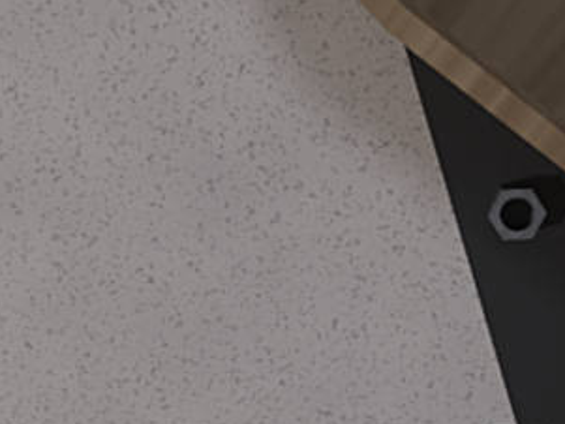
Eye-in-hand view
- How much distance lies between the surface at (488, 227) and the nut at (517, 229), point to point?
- 9mm
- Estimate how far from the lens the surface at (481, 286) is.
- 285mm
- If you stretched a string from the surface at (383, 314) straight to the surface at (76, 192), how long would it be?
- 84mm
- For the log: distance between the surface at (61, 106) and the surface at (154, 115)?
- 23mm
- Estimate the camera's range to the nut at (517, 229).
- 275mm
